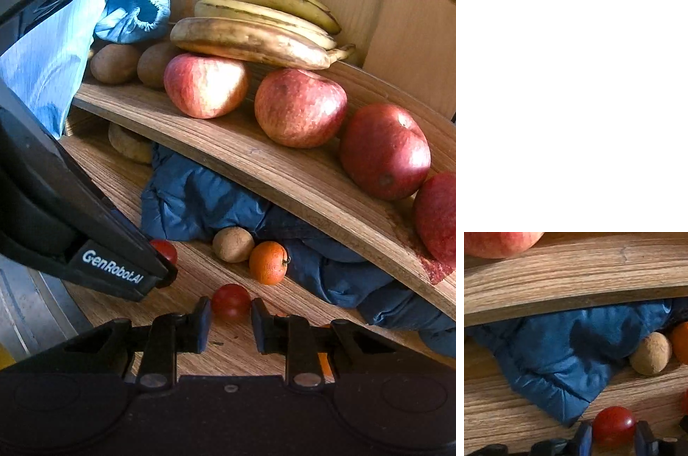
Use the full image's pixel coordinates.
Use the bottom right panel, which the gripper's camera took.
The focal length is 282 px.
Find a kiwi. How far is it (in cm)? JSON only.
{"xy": [651, 353], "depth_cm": 17.3}
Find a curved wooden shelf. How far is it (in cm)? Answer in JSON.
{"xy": [611, 275], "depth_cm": 13.8}
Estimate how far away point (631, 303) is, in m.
0.15
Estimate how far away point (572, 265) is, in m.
0.14
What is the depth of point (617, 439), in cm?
14.8
